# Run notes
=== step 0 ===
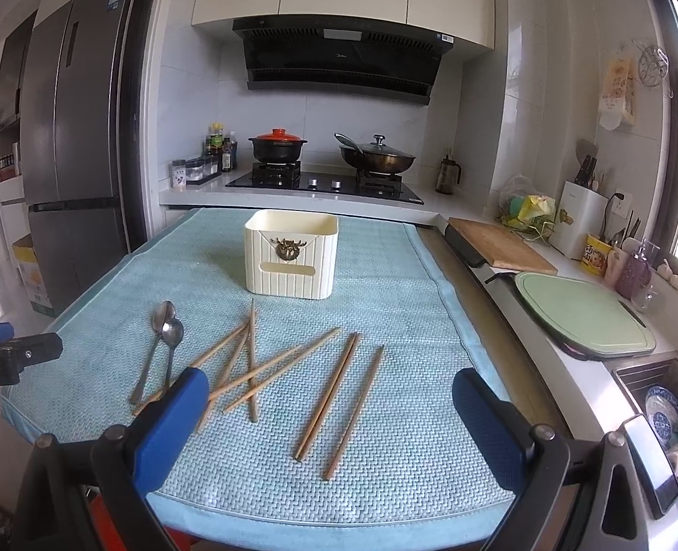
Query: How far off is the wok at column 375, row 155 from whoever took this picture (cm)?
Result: Estimated at 107.3 centimetres.
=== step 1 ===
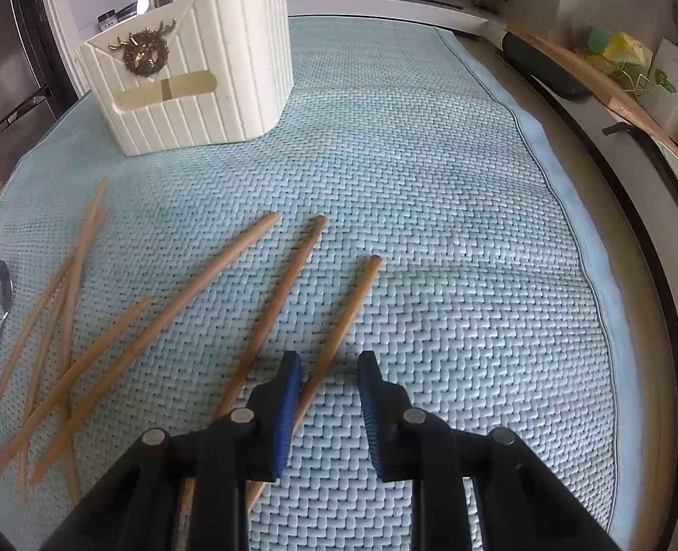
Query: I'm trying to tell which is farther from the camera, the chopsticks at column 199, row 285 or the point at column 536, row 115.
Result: The point at column 536, row 115, it's more distant.
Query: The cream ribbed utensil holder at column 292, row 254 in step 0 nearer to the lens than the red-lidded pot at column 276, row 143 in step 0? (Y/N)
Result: Y
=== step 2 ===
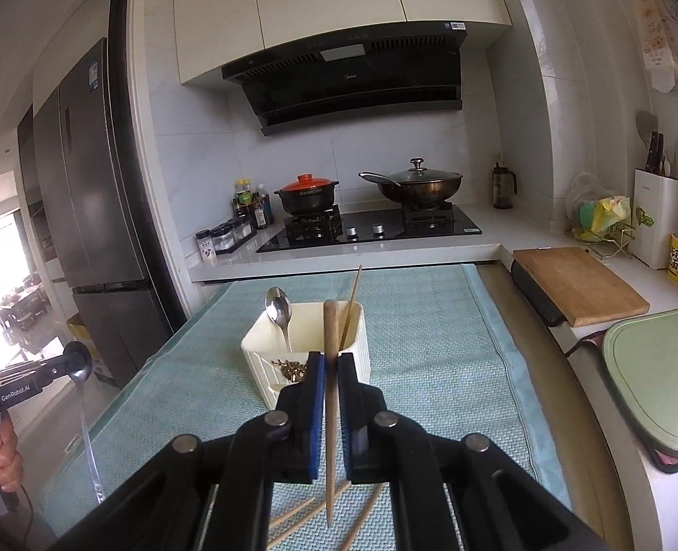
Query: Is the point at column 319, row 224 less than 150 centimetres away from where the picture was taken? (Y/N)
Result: Y
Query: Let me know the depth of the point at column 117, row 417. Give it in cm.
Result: Roughly 41.2 centimetres.
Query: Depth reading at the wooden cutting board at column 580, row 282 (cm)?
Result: 45.1 centimetres or so.
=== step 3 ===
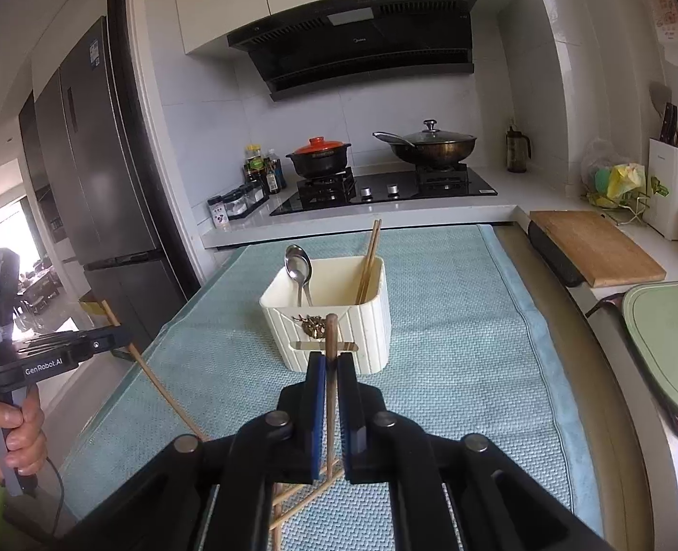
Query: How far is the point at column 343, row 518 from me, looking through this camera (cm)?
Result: About 23.1 centimetres.
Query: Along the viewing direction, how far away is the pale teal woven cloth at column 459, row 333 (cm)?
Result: I'd estimate 43.5 centimetres.
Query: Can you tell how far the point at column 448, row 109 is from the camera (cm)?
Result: 109.9 centimetres.
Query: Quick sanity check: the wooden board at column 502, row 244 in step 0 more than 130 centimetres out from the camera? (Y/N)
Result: N
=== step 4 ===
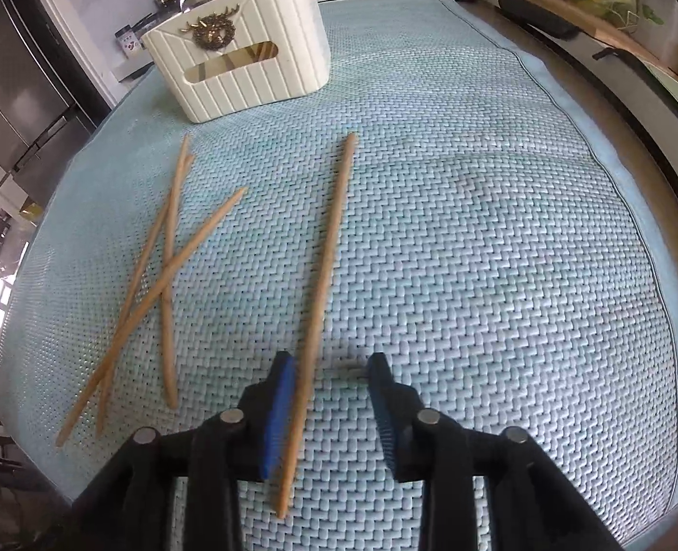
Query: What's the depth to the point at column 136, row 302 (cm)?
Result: Looks like 16.9 centimetres.
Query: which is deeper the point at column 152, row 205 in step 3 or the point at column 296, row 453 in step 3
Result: The point at column 152, row 205 in step 3 is deeper.
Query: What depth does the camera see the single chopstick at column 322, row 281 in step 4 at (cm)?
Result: It's roughly 15.2 centimetres from the lens.
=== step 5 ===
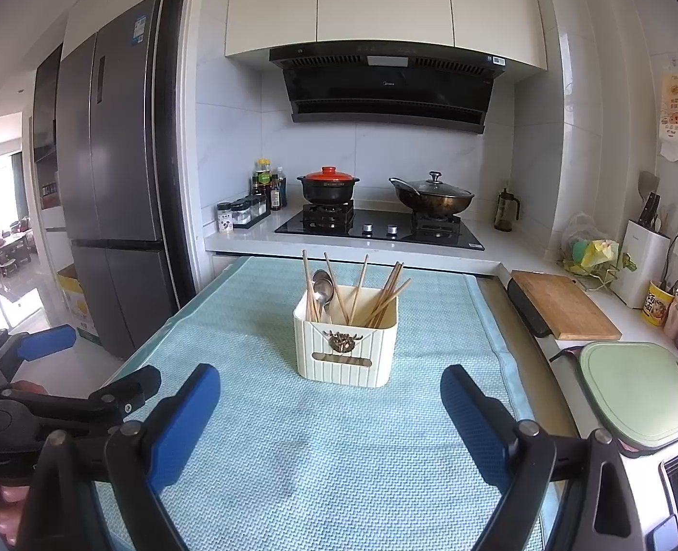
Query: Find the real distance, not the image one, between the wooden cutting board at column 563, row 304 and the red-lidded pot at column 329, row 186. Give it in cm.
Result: 90.1 centimetres
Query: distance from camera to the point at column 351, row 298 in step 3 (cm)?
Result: Roughly 47.9 centimetres from the viewpoint.
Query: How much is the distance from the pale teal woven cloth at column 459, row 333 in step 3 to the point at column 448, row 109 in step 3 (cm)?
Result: About 110.3 centimetres, straight-line.
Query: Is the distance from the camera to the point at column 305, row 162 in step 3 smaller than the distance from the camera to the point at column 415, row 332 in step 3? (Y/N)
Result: N
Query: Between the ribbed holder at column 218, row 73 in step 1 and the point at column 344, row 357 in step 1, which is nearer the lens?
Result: The nearer one is the point at column 344, row 357 in step 1.
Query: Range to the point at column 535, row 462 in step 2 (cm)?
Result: 25.4 centimetres or so.
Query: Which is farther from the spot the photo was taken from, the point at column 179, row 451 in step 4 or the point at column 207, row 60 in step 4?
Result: Probably the point at column 207, row 60 in step 4.
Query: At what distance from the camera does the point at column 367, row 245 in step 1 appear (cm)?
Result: Approximately 16.0 centimetres.
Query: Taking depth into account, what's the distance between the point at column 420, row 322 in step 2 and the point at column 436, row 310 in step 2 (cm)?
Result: roughly 6.0 centimetres
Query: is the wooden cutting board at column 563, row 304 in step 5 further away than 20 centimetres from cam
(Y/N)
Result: Y
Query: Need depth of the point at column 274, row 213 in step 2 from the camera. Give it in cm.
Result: I'd estimate 145.6 centimetres.
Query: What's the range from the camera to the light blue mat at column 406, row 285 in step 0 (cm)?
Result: About 61.4 centimetres.
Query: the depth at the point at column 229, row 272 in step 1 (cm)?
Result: Approximately 15.0 centimetres.
